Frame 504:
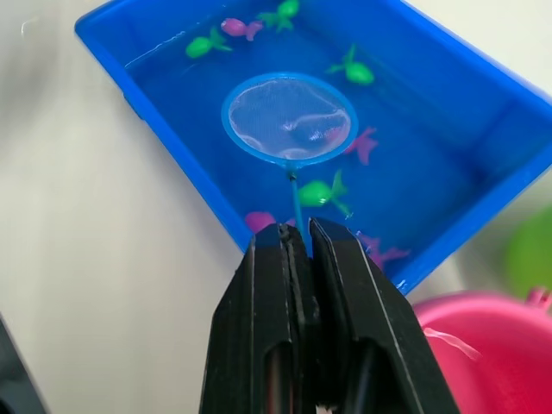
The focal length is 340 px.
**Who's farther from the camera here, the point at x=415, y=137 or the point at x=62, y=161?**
point at x=62, y=161

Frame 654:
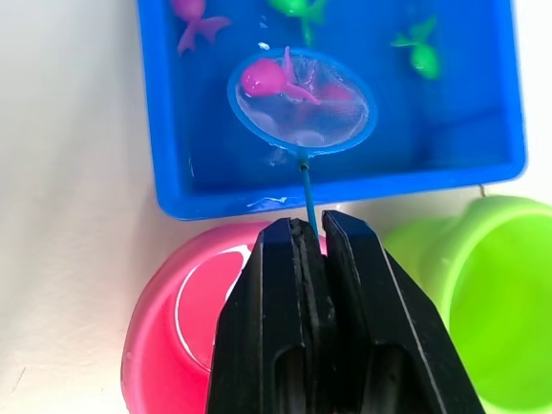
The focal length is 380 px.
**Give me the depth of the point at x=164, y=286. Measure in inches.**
6.0

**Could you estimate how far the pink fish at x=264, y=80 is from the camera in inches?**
7.3

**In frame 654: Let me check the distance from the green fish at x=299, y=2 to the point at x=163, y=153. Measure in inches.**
5.1

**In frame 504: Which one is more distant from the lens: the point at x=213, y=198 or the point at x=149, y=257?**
point at x=149, y=257

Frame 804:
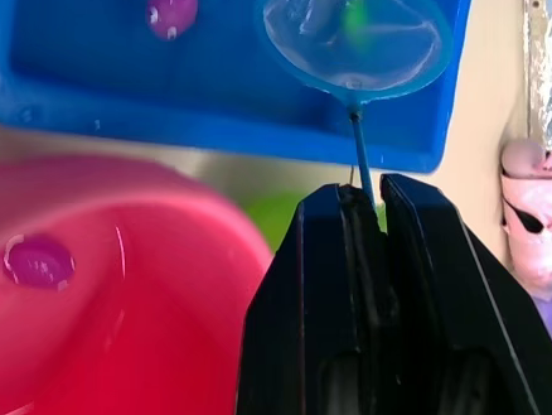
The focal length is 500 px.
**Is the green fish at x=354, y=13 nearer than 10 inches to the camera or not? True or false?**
True

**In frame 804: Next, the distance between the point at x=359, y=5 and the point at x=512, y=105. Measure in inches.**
13.0

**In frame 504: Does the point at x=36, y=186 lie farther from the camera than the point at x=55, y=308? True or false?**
True

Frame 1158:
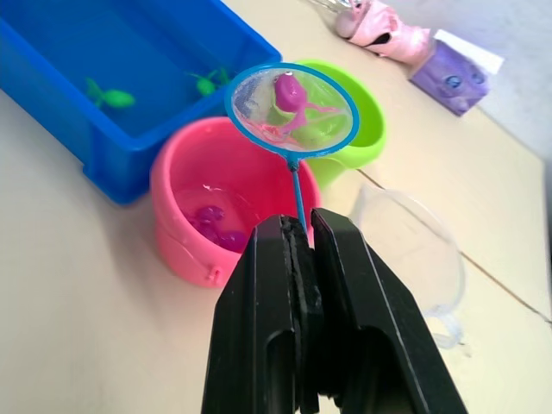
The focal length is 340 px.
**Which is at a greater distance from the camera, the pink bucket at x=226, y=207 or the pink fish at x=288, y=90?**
pink bucket

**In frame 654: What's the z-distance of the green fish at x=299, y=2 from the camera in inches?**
8.8

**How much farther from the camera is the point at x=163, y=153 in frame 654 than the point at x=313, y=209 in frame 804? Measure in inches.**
3.8

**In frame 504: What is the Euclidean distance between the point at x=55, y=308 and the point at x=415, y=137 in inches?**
11.6

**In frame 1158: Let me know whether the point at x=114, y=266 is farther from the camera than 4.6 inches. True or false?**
True

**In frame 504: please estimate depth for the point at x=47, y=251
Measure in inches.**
10.3

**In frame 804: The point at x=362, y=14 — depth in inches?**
7.3

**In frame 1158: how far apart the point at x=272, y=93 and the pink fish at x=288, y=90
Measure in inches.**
0.4

